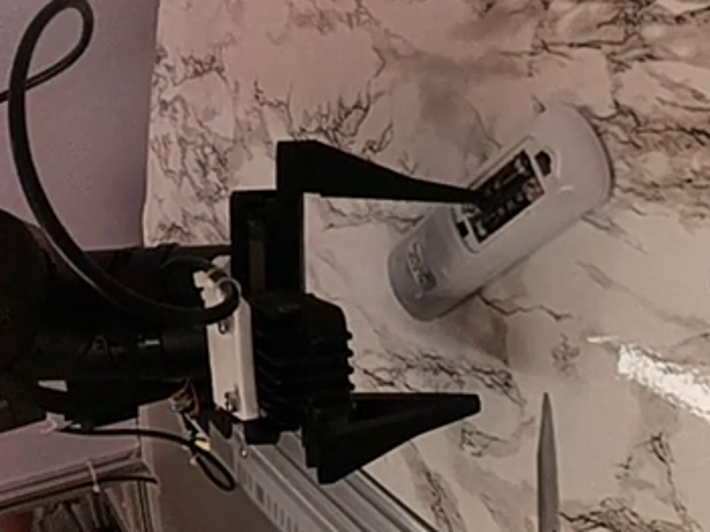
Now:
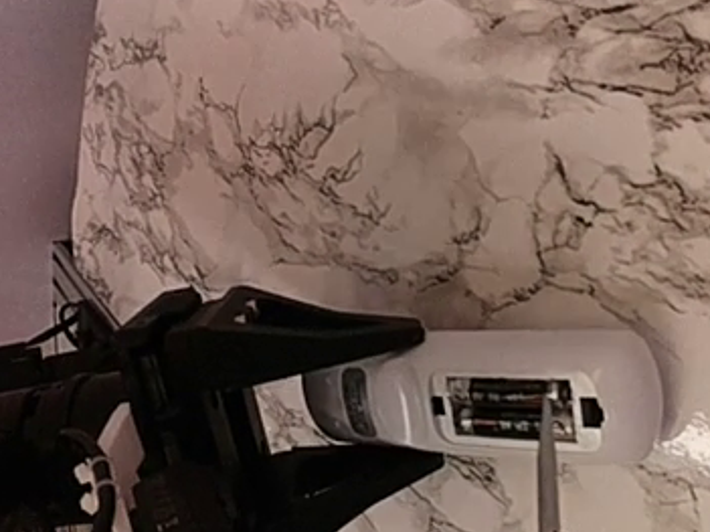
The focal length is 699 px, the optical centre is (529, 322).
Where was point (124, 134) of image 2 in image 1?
[189, 140]
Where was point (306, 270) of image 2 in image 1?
[353, 229]
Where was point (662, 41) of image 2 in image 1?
[612, 3]
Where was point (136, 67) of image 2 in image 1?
[197, 80]
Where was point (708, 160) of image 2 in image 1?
[653, 90]
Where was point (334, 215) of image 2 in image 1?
hidden
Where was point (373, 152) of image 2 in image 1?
[401, 123]
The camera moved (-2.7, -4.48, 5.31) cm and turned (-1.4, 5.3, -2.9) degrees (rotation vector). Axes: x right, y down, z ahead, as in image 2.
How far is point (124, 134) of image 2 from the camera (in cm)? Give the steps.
Same point in image 1: (189, 140)
Lens distortion: too large to triangulate
Depth ~ 47.1 cm
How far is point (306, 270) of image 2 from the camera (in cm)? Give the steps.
Same point in image 1: (353, 229)
Lens distortion: too large to triangulate
Depth ~ 34.1 cm
